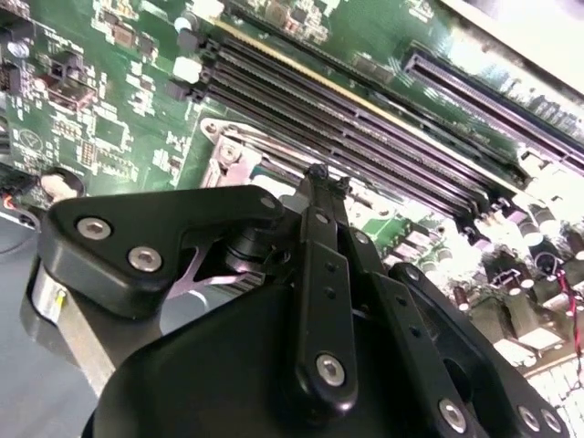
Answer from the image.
**Question:** what is distance of the spot at pixel (84, 237) to the camera
1) 4 centimetres
2) 7 centimetres
**Answer:** 2)

**Question:** what is distance of the spot at pixel (224, 182) to the camera
1) 4 centimetres
2) 9 centimetres
3) 36 centimetres
4) 18 centimetres
**Answer:** 4)

**Question:** what is distance of the spot at pixel (440, 163) to the camera
1) 16 centimetres
2) 8 centimetres
3) 32 centimetres
4) 4 centimetres
**Answer:** 1)

**Question:** what is distance of the spot at pixel (424, 47) to the camera
1) 13 centimetres
2) 8 centimetres
**Answer:** 1)

**Question:** what is distance of the spot at pixel (370, 321) to the camera
1) 5 centimetres
2) 26 centimetres
3) 15 centimetres
4) 9 centimetres
**Answer:** 4)

**Question:** what is distance of the spot at pixel (383, 151) to the camera
1) 5 centimetres
2) 16 centimetres
3) 9 centimetres
**Answer:** 2)

**Question:** Tell me how far into the scene the spot at pixel (48, 71) sits, measured from the camera.
1) 7 centimetres
2) 10 centimetres
3) 15 centimetres
4) 22 centimetres
**Answer:** 3)

